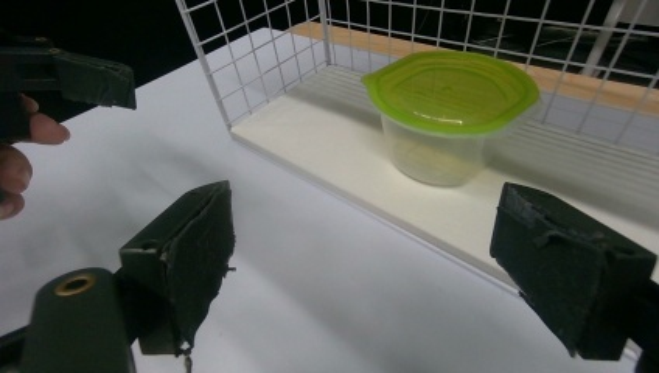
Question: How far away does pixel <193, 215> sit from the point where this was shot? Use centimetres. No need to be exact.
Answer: 7 centimetres

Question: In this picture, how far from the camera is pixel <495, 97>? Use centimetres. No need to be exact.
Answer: 22 centimetres

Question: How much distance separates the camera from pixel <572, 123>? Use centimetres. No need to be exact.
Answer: 28 centimetres

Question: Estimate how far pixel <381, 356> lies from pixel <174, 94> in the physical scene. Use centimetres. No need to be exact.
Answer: 39 centimetres

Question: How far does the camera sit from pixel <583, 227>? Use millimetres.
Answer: 69 millimetres

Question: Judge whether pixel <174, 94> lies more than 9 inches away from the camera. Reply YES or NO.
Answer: YES

